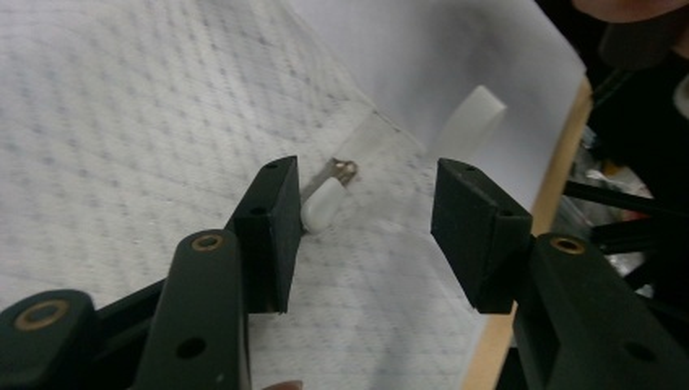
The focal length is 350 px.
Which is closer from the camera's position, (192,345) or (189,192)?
(192,345)

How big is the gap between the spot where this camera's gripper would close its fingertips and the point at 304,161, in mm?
31

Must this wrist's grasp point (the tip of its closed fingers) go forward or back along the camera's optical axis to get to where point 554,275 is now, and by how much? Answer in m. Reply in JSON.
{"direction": "back", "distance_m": 0.047}

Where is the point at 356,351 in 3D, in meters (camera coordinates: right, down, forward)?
(0.004, 0.051, 0.116)

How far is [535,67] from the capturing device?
0.720 feet

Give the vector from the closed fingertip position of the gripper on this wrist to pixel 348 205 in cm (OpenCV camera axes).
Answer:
(-0.8, 0.2, 1.3)

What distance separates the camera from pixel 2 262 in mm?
83

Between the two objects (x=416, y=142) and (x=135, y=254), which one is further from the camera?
(x=416, y=142)

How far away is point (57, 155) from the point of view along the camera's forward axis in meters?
0.094

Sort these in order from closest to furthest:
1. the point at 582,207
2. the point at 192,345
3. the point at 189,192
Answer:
the point at 192,345, the point at 189,192, the point at 582,207

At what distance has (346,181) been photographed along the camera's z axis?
0.416ft

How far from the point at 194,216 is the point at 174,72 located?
1.90 inches

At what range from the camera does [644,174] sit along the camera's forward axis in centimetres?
124.4

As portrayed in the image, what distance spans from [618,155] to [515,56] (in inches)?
56.18

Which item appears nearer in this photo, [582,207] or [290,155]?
[290,155]

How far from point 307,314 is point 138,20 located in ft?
0.359

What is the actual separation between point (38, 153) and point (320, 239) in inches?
3.22

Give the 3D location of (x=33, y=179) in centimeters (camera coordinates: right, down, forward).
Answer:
(-8.0, -0.4, 9.0)

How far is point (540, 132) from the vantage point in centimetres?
20.5

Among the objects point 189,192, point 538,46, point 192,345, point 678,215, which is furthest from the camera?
point 678,215

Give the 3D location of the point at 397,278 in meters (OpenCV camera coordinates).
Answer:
(0.019, 0.030, 0.128)

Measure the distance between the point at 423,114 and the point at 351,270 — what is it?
0.082m

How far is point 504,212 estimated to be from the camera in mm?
77

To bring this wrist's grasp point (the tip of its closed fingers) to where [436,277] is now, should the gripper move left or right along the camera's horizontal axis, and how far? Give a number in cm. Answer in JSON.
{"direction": "right", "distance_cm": 2.5}

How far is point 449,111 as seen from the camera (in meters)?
0.171

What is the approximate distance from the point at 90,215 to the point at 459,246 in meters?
0.098

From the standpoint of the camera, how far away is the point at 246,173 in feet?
0.381
